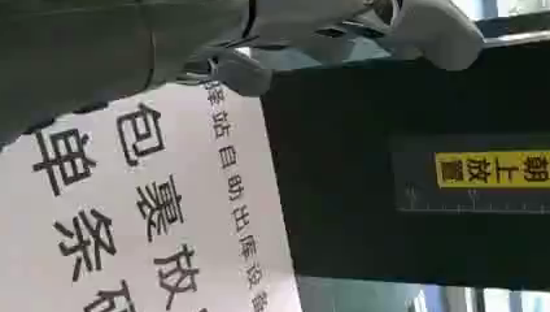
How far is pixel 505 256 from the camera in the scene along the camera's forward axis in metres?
0.29

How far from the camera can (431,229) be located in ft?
1.03

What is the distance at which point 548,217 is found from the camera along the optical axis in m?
0.28

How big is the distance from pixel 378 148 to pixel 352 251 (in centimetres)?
6.8

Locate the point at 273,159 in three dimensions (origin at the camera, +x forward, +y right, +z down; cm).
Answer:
(35.9, 0.0, 0.3)

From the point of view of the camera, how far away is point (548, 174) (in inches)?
10.79

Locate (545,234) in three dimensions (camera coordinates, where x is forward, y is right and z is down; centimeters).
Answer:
(28.1, 14.2, 4.1)

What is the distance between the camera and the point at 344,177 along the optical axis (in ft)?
1.10

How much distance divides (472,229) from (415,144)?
56 millimetres

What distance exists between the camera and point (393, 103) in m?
0.31

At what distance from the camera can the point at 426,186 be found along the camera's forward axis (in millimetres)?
310

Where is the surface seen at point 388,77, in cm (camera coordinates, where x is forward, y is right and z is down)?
(30.9, 6.3, -4.3)

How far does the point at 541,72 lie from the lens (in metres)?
0.27

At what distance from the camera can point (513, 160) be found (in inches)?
11.10
